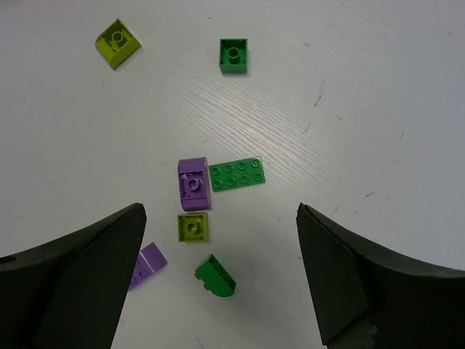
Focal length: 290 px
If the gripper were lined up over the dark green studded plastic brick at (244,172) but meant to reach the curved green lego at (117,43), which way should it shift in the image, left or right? left
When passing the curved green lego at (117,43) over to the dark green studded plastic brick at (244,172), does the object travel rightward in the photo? yes
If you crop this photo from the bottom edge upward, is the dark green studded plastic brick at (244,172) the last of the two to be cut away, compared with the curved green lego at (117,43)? no
